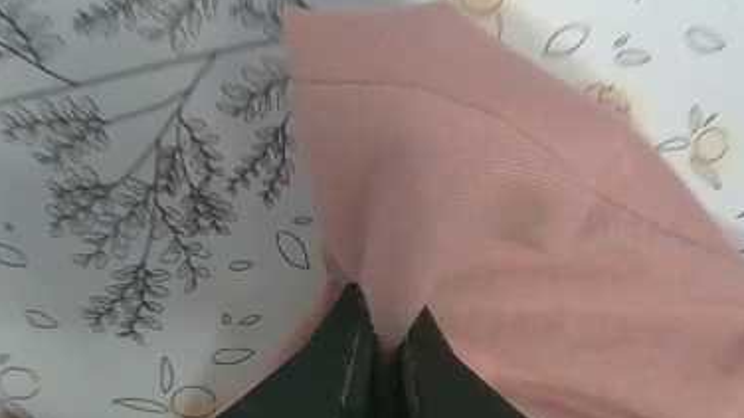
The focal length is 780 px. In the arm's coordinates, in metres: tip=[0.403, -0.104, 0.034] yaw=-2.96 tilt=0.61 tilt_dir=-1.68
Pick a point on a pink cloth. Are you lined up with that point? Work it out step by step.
Pink cloth: pixel (487, 197)
Going straight down, the gripper lands at: (382, 307)
Offset right in the picture: about 0.023 m
Offset up in the picture: about 0.018 m
Picture right, in the arm's axes = (cos(yaw), sin(yaw)) = (cos(-2.96), sin(-2.96)) = (-0.984, -0.181)
Picture up, in the arm's axes = (-sin(yaw), cos(yaw)) = (0.181, -0.984)
Move = offset right * picture right + offset up * picture up = 0.023 * (-0.984, -0.181) + 0.018 * (0.181, -0.984) = (-0.019, -0.022) m
Goal = tip + move = (0.403, -0.104) + (-0.019, -0.022) = (0.384, -0.126) m
Distance to move = sqrt((-0.019)^2 + (-0.022)^2) = 0.029 m
Lined up (within 0.02 m)? 0.029 >= 0.02, so no
